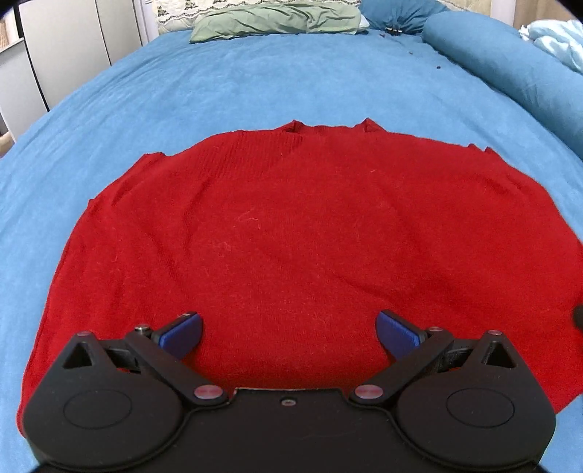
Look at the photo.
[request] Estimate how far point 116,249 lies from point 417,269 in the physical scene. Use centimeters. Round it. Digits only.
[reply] 20
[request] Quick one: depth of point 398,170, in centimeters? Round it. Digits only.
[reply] 20
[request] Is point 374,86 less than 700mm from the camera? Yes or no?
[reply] Yes
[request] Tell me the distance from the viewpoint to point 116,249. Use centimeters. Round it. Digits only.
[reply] 16
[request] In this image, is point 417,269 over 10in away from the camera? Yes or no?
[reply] No
